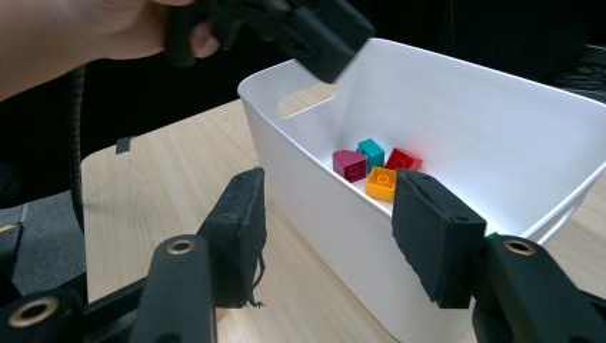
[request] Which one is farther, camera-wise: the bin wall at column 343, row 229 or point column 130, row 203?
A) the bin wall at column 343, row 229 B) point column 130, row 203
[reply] B
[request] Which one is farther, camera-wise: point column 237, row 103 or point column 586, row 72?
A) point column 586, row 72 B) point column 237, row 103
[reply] A
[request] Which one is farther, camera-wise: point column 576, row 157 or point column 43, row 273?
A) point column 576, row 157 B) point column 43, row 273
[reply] B
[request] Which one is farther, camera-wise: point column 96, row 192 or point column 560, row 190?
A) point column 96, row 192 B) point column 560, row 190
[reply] A
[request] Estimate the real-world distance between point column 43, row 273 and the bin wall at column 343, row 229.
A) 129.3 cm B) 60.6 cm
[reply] A
